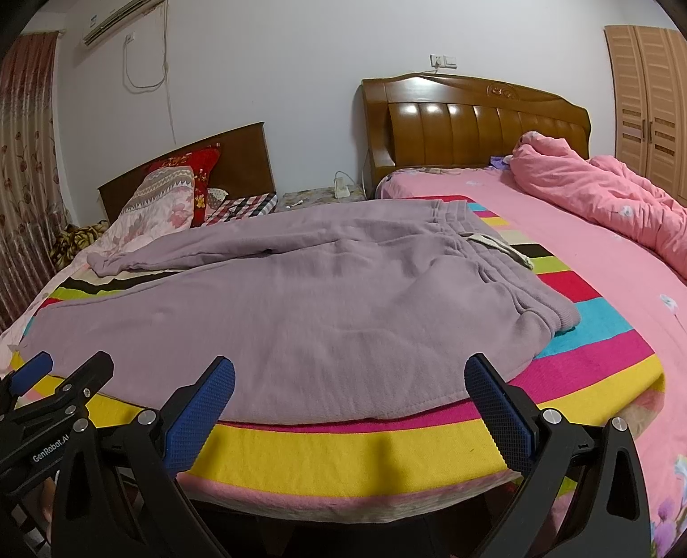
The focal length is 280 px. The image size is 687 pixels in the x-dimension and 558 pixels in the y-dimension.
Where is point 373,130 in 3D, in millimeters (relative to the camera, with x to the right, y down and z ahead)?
(166, -836, 1387)

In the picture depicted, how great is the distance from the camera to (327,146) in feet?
4.965

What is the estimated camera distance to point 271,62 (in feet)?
4.006

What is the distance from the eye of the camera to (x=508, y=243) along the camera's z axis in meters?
0.352

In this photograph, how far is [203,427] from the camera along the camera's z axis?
0.251 feet

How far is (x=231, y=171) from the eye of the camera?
1.522 m

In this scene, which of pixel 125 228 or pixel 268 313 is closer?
pixel 268 313

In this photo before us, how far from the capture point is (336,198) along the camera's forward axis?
1.392 meters

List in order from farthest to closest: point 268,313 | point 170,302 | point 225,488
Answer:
point 170,302 → point 268,313 → point 225,488

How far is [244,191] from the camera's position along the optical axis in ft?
5.238

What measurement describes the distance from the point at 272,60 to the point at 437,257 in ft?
5.448

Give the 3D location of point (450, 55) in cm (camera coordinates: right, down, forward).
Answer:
(64.3, -138.7, 118.4)

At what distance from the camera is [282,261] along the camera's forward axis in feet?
1.190

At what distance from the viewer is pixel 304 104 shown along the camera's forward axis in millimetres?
1376

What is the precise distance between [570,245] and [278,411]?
0.717 metres

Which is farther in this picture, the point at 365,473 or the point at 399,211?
the point at 399,211

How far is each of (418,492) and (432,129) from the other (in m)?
1.590

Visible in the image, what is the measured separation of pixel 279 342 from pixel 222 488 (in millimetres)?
134

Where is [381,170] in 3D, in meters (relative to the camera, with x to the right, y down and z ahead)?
(0.211, -0.602, 1.435)

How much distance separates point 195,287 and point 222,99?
5.173ft

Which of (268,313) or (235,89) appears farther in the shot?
(235,89)

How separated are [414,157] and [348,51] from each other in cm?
77.9

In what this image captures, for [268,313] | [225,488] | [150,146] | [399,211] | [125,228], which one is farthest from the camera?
[150,146]
